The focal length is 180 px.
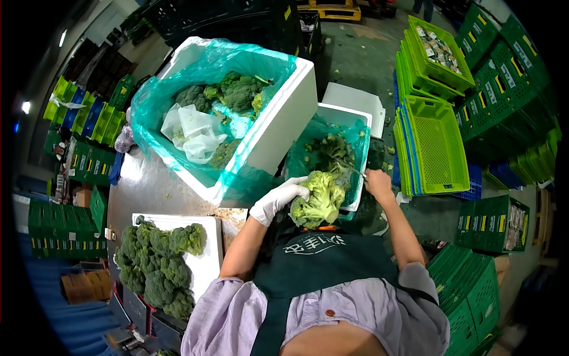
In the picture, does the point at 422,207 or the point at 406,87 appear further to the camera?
the point at 422,207

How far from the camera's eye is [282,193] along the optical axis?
15.08 inches

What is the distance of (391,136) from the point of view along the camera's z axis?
126.8 cm

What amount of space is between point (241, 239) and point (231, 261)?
5.5cm

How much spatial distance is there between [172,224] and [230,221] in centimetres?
25.4

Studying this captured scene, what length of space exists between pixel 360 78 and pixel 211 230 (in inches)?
65.30

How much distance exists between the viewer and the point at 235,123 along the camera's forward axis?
0.59m

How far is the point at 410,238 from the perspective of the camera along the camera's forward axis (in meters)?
0.35

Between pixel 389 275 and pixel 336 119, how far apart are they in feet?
3.24

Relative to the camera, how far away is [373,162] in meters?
1.30

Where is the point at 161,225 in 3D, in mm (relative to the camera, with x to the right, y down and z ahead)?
(-534, 177, 596)

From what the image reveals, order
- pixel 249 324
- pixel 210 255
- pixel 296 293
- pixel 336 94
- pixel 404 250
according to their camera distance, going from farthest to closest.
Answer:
pixel 336 94, pixel 210 255, pixel 404 250, pixel 296 293, pixel 249 324

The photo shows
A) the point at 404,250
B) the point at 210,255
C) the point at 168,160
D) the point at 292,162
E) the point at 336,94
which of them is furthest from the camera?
the point at 336,94

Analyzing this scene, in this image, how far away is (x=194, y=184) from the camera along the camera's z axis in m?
0.37

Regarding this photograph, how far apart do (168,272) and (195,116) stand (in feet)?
1.79

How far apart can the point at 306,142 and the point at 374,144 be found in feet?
1.92

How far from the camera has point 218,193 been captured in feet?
1.17

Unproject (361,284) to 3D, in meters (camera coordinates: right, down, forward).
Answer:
(0.109, 0.157, 0.235)

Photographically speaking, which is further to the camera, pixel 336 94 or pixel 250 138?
pixel 336 94

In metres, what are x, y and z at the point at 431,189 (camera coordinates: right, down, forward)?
(0.732, 0.038, 0.741)

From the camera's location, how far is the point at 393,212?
39.5cm

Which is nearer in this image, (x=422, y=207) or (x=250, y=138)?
(x=250, y=138)

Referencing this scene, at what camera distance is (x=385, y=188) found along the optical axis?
17.58 inches
